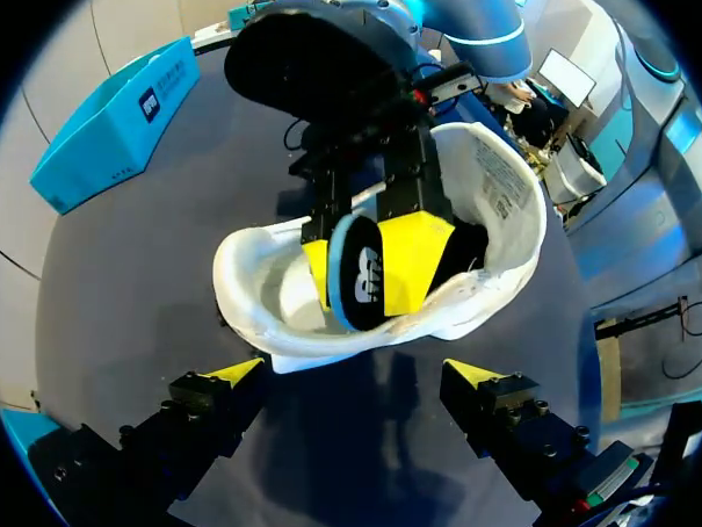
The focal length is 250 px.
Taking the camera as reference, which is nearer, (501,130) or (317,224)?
(317,224)

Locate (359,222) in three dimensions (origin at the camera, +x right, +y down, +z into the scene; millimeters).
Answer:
(4, -19, 115)

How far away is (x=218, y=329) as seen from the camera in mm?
192

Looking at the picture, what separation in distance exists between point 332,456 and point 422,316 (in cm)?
15.0

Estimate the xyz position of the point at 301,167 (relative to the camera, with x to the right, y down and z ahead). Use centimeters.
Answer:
(-3.5, -6.6, 15.8)

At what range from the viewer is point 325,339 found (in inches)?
4.53

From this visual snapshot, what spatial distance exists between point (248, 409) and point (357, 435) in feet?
0.435

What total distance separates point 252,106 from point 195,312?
0.336 metres

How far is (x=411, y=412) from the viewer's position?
17.7cm

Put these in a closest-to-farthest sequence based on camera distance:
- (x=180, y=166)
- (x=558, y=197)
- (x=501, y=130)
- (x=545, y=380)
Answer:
(x=545, y=380) → (x=180, y=166) → (x=501, y=130) → (x=558, y=197)

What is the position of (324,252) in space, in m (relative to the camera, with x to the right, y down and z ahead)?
(-0.013, -0.005, 0.120)

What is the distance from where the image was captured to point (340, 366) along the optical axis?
19.0 centimetres

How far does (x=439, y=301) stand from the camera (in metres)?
0.112

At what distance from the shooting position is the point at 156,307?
19.2cm

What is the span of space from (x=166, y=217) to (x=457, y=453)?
1.324ft

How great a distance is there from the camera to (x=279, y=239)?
5.57 inches

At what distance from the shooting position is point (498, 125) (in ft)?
1.202

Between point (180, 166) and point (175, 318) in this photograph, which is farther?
point (180, 166)

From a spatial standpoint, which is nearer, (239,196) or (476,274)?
(476,274)

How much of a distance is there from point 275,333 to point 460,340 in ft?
0.567

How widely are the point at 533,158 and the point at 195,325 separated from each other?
7.954 ft

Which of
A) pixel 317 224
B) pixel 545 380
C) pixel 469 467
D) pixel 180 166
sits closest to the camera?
pixel 317 224

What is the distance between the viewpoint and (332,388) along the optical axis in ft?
0.598
